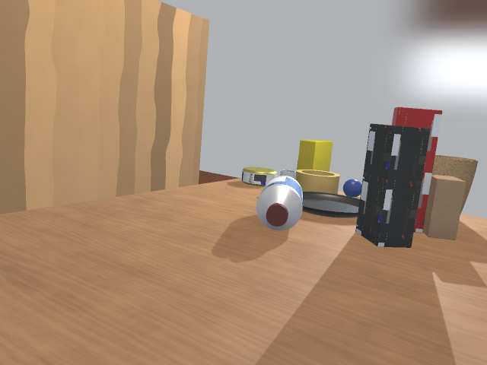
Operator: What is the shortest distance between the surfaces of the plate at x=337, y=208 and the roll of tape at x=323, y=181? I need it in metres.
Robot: 0.021
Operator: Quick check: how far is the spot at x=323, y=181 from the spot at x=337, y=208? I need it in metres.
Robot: 0.120
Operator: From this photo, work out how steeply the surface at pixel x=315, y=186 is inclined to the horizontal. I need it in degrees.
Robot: 90
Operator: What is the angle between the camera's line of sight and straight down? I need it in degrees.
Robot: 80
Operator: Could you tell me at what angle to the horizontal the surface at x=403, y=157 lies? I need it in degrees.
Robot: 90
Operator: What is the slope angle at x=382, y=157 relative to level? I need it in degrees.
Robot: 90
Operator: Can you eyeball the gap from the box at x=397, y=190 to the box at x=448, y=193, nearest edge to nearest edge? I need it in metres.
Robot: 0.064
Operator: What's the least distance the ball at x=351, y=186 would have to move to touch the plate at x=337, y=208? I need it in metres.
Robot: 0.057
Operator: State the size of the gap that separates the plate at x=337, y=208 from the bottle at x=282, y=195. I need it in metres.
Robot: 0.012
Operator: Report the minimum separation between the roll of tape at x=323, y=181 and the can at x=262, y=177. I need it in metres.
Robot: 0.056
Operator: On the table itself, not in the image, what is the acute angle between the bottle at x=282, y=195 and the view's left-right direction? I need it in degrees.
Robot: 81
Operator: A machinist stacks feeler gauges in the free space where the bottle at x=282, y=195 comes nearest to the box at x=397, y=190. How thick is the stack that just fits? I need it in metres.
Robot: 0.086
